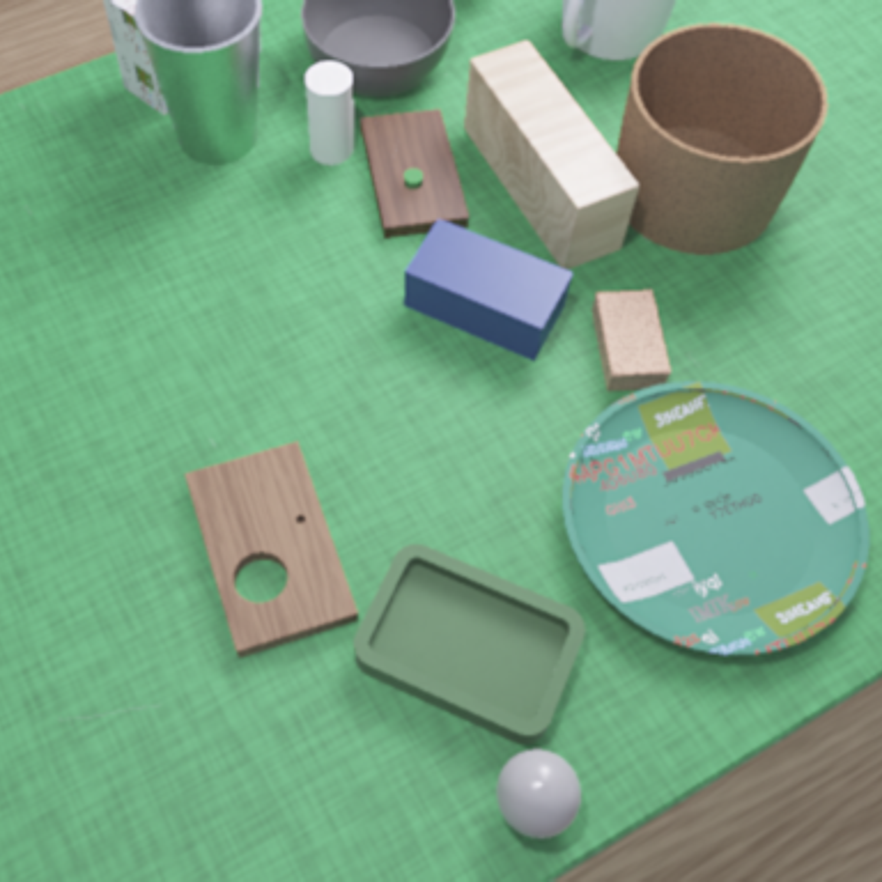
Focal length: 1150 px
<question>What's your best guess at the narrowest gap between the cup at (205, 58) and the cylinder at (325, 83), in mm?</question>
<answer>33</answer>
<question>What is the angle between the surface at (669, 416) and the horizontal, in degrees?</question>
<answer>24</answer>
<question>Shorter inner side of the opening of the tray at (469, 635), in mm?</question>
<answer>62</answer>
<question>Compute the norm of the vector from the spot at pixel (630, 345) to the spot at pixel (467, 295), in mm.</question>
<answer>108</answer>
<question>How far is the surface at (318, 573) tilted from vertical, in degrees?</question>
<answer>90</answer>
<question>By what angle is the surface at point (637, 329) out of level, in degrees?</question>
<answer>0</answer>
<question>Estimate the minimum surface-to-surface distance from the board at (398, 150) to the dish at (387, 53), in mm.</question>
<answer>19</answer>
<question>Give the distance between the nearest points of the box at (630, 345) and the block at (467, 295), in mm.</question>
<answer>18</answer>
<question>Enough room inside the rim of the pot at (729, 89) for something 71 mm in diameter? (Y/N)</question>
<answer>Y</answer>
